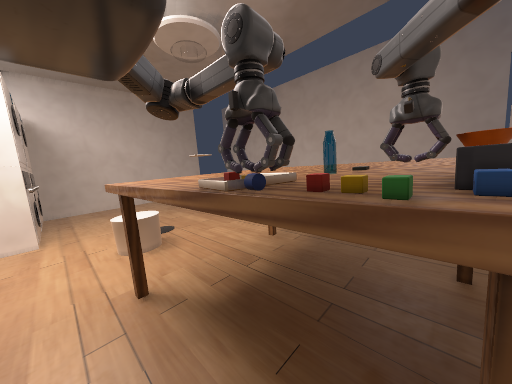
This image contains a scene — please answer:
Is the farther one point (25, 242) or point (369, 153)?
point (369, 153)

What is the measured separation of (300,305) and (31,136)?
5981 mm

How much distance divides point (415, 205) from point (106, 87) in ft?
21.707

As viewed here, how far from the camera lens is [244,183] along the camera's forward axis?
426 mm

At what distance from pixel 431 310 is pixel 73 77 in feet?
21.720

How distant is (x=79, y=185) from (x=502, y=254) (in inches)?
247.01

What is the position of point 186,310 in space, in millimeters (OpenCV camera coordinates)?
(-427, 729, 1242)

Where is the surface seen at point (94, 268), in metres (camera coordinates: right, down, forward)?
(-1.526, 0.723, 1.908)

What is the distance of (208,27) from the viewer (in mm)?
2701

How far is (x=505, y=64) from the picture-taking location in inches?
115.86

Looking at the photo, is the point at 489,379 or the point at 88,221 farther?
the point at 88,221

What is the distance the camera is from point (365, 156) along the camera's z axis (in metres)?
4.408

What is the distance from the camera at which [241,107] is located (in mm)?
372

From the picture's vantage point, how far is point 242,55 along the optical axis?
0.366 metres

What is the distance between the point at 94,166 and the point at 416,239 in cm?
624.9

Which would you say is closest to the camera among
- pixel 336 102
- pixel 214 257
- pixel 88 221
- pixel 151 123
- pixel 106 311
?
pixel 106 311

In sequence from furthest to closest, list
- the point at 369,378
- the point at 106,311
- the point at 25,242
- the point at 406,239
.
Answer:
the point at 25,242 > the point at 106,311 > the point at 369,378 > the point at 406,239

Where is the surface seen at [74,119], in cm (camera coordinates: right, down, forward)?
(-413.9, -165.3, 460.4)

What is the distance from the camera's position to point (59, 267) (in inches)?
78.30

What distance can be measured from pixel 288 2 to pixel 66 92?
196.38 inches

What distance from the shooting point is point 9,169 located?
237.4cm

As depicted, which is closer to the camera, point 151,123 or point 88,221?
point 88,221

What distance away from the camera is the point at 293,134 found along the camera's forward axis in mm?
5578
